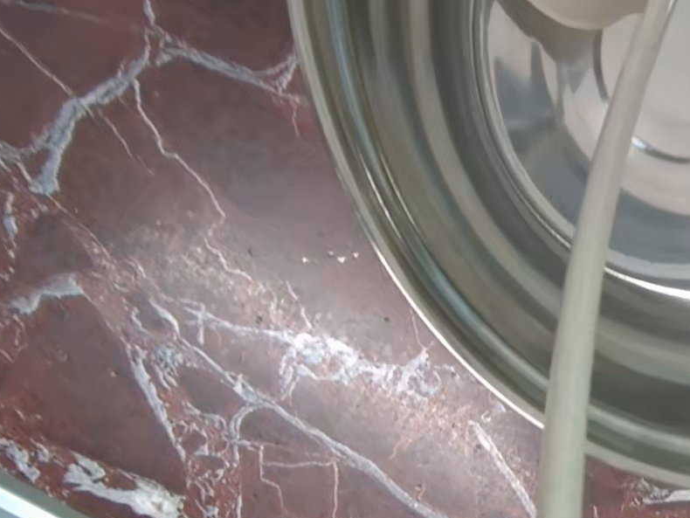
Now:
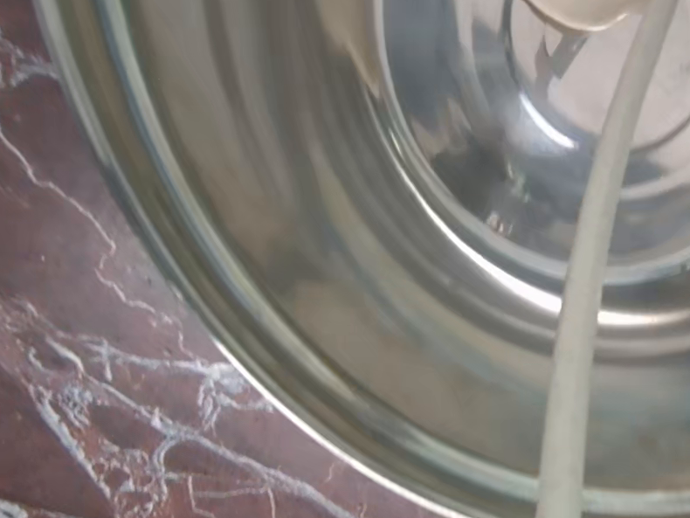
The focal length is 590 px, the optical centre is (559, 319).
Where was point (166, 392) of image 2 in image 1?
[251, 359]
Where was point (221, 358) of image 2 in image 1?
[305, 329]
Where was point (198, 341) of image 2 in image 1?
[287, 311]
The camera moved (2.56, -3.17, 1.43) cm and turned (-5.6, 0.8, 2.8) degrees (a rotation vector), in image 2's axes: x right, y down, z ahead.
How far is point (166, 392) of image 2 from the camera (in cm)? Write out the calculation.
Match in image 1: (251, 359)
Lens distortion: small
With the camera's turn undone = (251, 359) rotated by (5.6, -0.8, -2.8) degrees = (242, 317)
Disparity in x = 242 − 166 = 76 px
Pixels from centre = 242 − 559 = -317 px
Depth = (focal length × move right − pixels from centre × move ahead) / disparity = (590 × 2.56 − (-317) × 1.43) / 76 = (1510.4 − (-453.31)) / 76 = 1963.71 / 76 = 25.8 cm
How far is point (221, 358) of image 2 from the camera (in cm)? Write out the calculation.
Match in image 1: (305, 329)
Lens distortion: small
With the camera's turn undone = (305, 329) rotated by (5.6, -0.8, -2.8) degrees = (294, 284)
Disparity in y = 284 − 358 = -74 px
Pixels from centre = 284 − 319 = -35 px
Depth = (focal length × move down − pixels from centre × move ahead) / disparity = (590 × (-3.17) − (-35) × 1.43) / (-74) = (-1870.3 − (-50.05)) / (-74) = -1820.25 / (-74) = 24.6 cm
